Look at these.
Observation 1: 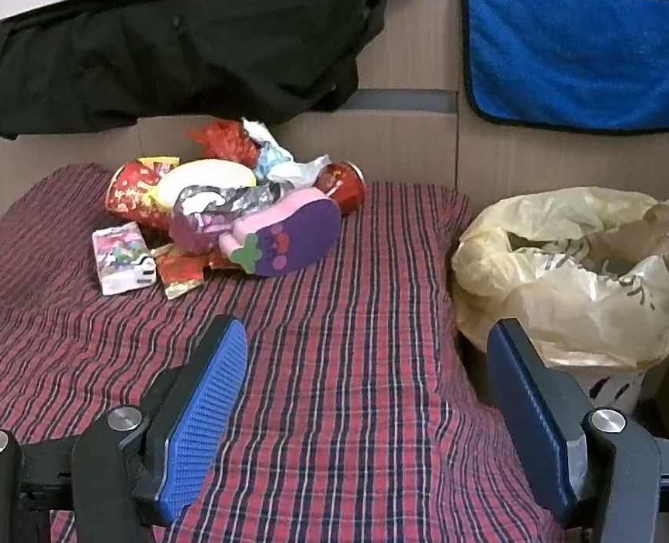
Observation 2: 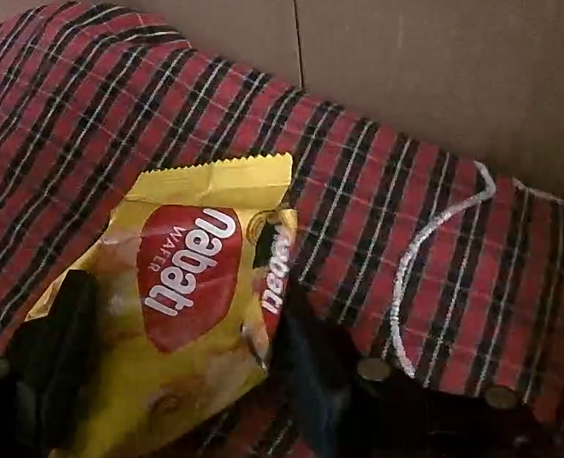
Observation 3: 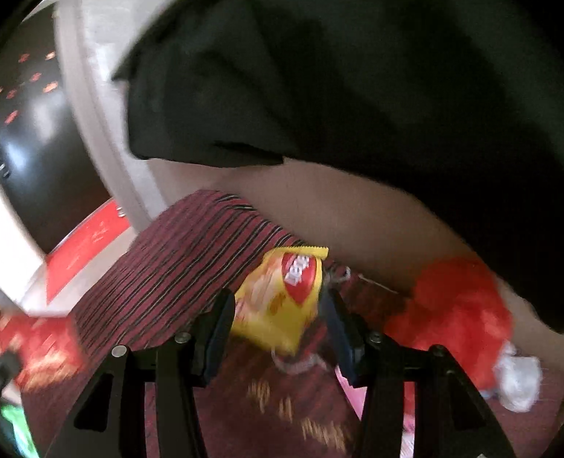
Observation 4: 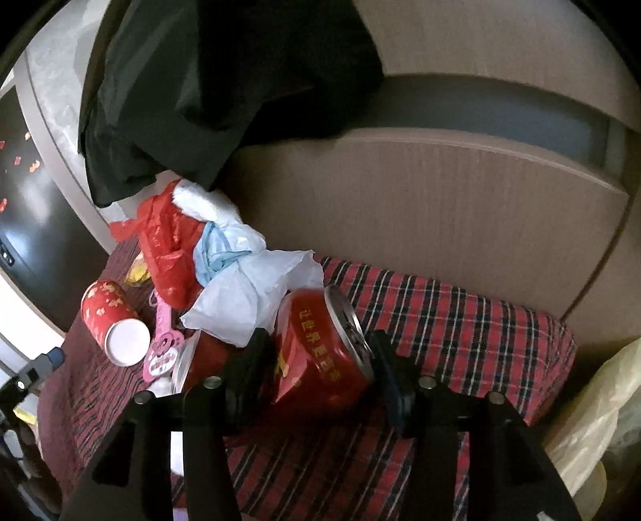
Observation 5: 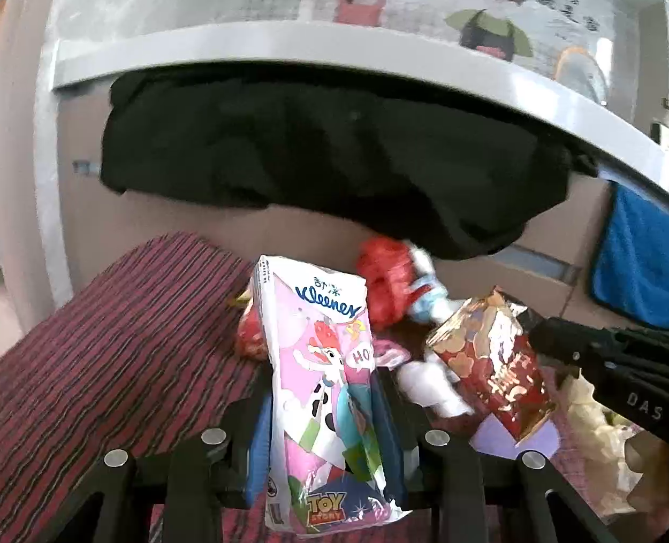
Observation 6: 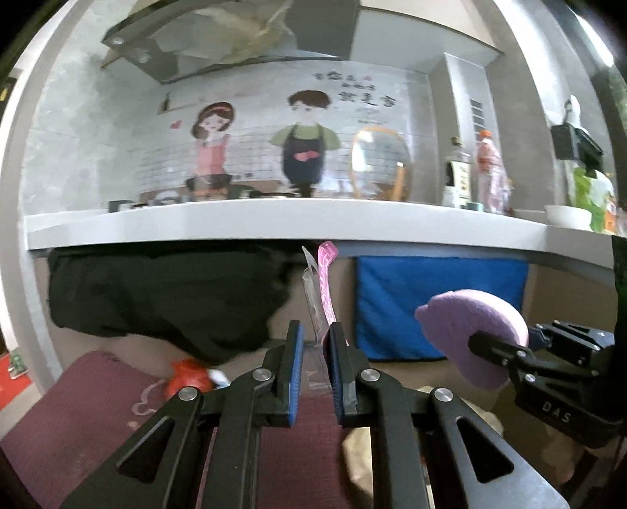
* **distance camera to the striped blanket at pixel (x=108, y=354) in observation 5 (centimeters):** 25.1
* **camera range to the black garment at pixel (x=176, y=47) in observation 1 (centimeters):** 52.2
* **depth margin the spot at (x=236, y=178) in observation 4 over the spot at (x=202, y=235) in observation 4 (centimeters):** 3.1
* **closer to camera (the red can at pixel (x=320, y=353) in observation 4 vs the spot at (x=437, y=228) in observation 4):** red can at pixel (x=320, y=353) in observation 4
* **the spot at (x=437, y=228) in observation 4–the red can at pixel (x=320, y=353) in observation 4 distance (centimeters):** 8.6
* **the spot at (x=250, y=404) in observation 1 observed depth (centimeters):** 31.6
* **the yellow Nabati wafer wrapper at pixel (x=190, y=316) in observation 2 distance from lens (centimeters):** 10.0
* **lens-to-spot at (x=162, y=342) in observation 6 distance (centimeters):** 37.3
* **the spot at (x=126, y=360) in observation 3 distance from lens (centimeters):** 5.5
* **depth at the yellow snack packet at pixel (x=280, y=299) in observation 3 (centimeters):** 16.5
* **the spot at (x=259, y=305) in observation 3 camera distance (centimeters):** 16.2
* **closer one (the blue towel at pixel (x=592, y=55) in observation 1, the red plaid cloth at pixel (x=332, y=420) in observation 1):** red plaid cloth
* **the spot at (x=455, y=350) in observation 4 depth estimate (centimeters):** 11.4
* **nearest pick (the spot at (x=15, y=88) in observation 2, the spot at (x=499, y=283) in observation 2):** spot at (x=499, y=283) in observation 2
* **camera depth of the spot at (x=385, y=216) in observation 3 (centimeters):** 15.8
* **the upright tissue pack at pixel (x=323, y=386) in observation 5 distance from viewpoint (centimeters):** 10.7
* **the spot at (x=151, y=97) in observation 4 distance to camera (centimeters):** 7.6
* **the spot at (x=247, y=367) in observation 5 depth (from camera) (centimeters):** 28.4
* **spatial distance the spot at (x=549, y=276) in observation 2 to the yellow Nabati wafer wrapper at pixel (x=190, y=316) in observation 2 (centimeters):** 11.1
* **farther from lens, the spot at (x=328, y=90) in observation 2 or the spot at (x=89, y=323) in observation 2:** spot at (x=328, y=90) in observation 2
